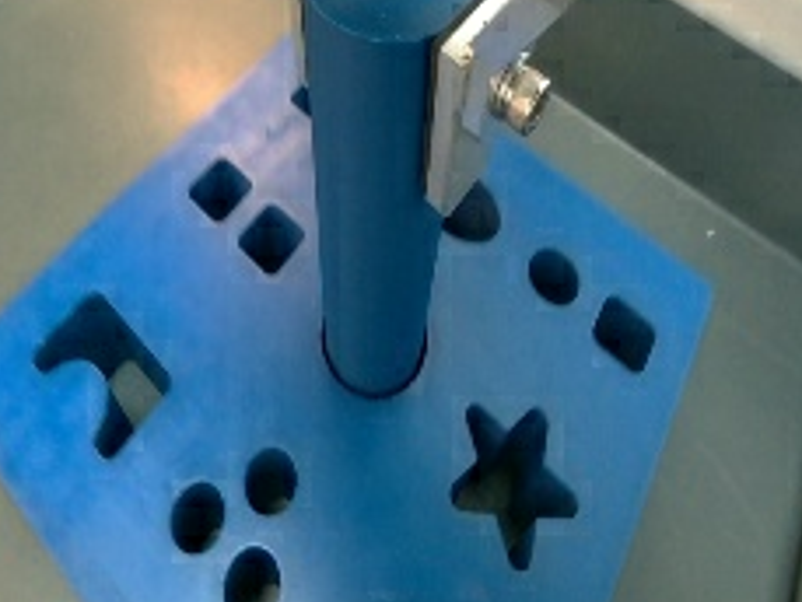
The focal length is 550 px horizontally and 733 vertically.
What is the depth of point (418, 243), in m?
0.145
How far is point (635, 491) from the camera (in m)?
0.202
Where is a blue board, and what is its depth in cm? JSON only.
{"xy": [201, 260], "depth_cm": 23.8}
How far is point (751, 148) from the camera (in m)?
0.302
